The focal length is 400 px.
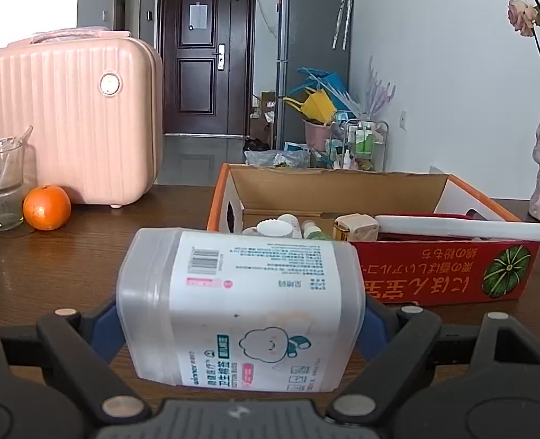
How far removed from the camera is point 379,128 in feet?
6.677

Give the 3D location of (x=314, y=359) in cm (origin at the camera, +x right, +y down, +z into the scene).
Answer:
(1.5, 4.7, 12.7)

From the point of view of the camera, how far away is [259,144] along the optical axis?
414.6cm

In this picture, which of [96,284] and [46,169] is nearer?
[96,284]

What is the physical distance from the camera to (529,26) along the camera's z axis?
1.670ft

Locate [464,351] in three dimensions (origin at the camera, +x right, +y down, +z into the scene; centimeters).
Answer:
(5.3, 3.6, 9.4)

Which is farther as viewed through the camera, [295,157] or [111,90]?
[295,157]

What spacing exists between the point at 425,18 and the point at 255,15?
3.248 metres

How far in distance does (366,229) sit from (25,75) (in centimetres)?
47.6

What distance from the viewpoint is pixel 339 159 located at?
2186 mm

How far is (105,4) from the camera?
2.699 meters

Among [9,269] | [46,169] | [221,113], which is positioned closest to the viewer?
[9,269]

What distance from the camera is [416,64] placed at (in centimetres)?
168.4

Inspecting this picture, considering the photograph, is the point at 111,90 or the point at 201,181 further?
the point at 201,181

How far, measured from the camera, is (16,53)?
0.421 m

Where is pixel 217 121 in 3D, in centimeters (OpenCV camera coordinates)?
(-64.1, -120.7, 473.4)

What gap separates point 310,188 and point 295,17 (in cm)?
268.1

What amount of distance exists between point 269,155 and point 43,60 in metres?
2.524

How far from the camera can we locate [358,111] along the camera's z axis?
230.4 centimetres

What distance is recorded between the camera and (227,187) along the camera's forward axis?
17.99 inches

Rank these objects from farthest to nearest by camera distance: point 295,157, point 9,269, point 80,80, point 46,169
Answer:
point 295,157, point 46,169, point 80,80, point 9,269

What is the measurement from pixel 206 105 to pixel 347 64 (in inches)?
87.94

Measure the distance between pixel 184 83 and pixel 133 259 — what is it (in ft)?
15.795
